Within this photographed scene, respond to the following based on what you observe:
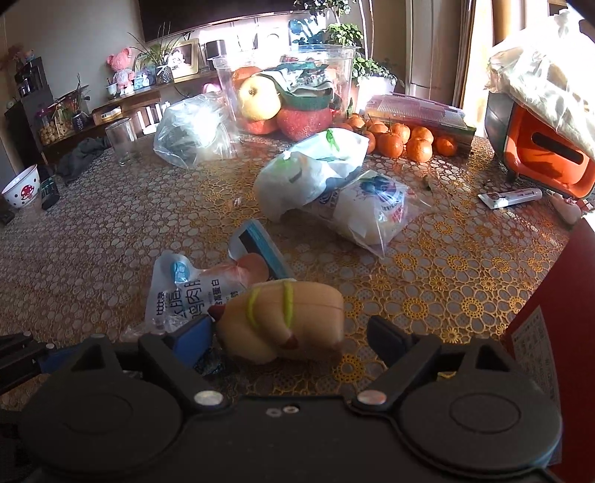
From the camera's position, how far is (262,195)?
0.233m

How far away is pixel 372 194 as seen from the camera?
0.670 ft

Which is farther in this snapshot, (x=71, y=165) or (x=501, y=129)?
(x=71, y=165)

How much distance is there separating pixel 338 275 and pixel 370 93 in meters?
1.446

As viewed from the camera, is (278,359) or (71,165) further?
(71,165)

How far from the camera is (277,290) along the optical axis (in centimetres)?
12.7

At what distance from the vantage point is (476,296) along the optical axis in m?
0.182

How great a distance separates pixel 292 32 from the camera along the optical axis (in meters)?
1.331

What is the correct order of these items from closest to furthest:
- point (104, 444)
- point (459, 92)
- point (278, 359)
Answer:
point (104, 444) < point (278, 359) < point (459, 92)

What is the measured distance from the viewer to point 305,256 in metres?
0.227

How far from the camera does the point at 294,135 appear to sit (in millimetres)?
380

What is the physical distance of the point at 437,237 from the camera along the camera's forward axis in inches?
9.16

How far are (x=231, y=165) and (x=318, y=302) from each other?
0.290 meters

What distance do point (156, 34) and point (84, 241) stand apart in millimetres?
1844

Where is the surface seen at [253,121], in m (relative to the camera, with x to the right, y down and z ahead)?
(-0.057, -0.200, 0.384)

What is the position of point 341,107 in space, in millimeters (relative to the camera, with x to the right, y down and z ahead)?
(75, -219, 371)

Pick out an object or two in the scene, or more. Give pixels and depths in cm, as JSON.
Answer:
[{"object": "plush toy", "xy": [282, 323], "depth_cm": 12.0}, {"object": "white food pouch", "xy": [178, 293], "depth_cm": 18.8}]

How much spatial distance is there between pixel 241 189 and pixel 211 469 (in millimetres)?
300
